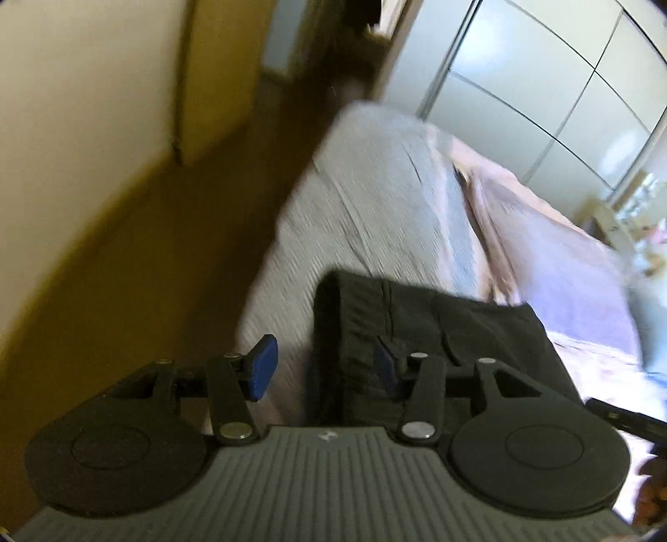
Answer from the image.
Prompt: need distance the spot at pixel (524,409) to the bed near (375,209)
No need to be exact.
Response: Roughly 479 mm

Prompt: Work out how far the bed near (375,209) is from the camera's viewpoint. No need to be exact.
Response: Roughly 517 mm

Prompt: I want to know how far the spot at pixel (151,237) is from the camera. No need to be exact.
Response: Roughly 1041 mm

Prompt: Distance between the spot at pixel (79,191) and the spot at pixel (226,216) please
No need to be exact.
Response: Roughly 612 mm

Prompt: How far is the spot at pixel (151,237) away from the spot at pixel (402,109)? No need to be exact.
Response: Roughly 1389 mm

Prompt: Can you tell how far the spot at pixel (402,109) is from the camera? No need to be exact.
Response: Roughly 1525 mm

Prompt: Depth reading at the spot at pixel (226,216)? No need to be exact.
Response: Roughly 1224 mm

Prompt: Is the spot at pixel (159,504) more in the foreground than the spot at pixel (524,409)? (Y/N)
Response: Y

